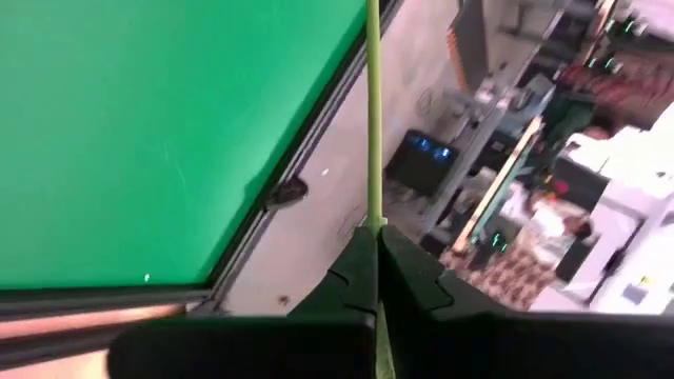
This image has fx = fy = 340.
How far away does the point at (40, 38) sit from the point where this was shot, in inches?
9.0 inches or so.
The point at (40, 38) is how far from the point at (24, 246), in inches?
Looks like 6.7 inches.
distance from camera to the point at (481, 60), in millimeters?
3182 millimeters.
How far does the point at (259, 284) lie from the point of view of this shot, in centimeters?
It's about 223.3 centimeters away.
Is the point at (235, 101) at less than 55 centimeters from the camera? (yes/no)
Yes
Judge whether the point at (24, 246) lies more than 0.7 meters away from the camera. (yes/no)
No
